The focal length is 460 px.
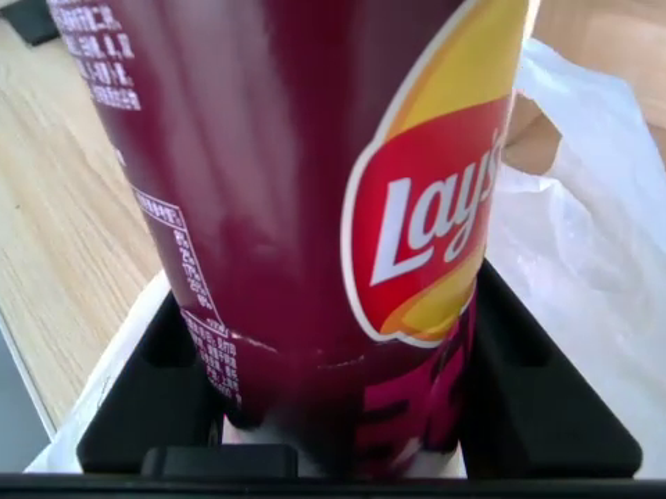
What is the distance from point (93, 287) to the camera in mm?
325

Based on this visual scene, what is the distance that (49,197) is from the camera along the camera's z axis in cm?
40.0

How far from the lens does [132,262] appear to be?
0.34 meters

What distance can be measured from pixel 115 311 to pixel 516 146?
0.37 meters

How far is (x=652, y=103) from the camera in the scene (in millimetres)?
394

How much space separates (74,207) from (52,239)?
4.0 centimetres

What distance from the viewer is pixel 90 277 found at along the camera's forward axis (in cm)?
33.2

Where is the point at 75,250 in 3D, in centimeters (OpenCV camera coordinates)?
(-21.1, 0.1, 35.2)

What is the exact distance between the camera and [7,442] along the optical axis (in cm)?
116.2

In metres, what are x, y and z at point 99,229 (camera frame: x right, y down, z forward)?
(-0.200, -0.017, 0.368)

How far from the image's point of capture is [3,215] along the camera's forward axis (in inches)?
15.23

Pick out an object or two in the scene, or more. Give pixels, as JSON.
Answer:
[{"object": "bag", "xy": [591, 208]}, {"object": "can", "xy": [315, 208]}]

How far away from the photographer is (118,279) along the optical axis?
0.33 meters
